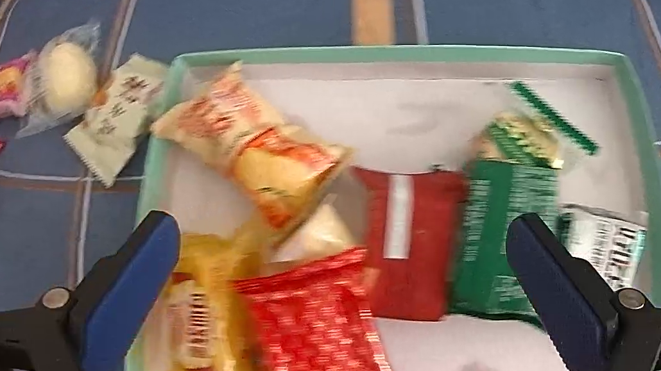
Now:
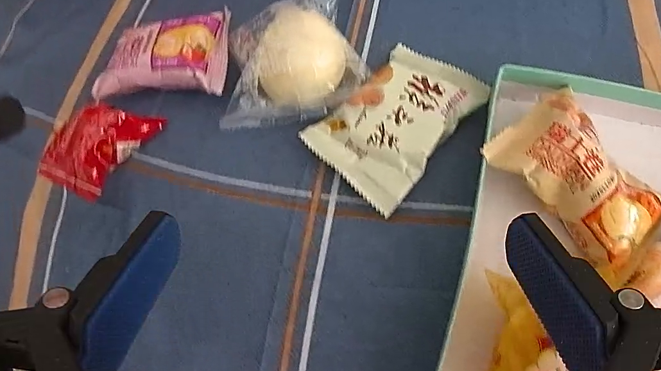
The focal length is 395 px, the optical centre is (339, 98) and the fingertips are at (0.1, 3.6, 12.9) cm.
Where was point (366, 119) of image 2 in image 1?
[97, 116]
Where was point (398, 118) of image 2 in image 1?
[116, 112]
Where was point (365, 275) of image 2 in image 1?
[107, 234]
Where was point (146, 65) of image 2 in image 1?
out of view
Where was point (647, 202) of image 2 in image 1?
[300, 155]
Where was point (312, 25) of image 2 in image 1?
[57, 56]
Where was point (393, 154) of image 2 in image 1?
[113, 140]
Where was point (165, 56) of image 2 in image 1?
out of view
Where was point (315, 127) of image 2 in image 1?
[75, 129]
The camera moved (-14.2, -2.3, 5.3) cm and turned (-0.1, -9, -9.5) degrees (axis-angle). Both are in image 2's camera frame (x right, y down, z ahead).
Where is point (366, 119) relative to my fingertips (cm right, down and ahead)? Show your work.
Match in image 1: (97, 116)
Lens distortion: too large to triangulate
Depth: about 20.6 cm
Right of the camera = (x - centre x) * depth / focal length = (366 - 339) * 20.6 / 395 = 1.4 cm
Down from the camera = (y - centre y) * depth / focal length = (119 - 98) * 20.6 / 395 = 1.1 cm
Offset = (right, down, depth) - fingertips = (1.4, 1.1, 20.6) - (0.1, 3.6, 12.9) = (1.3, -2.5, 7.7) cm
Would closing now pinch that exact spot? no
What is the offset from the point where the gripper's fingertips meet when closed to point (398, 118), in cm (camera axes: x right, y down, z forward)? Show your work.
Match in image 1: (116, 112)
Lens distortion: too large to triangulate
Depth: about 20.3 cm
Right of the camera = (x - centre x) * depth / focal length = (398 - 339) * 20.3 / 395 = 3.0 cm
Down from the camera = (y - centre y) * depth / focal length = (118 - 98) * 20.3 / 395 = 1.0 cm
Offset = (right, down, depth) - fingertips = (3.0, 1.0, 20.3) - (0.1, 3.6, 12.9) = (2.9, -2.6, 7.4) cm
Would closing now pinch that exact spot? no
